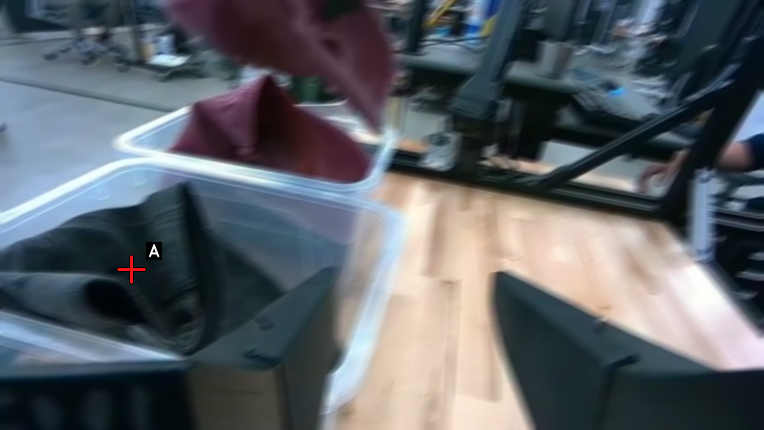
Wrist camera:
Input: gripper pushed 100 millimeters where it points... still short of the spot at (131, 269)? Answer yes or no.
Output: Yes
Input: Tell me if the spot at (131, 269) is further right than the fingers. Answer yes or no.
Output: No
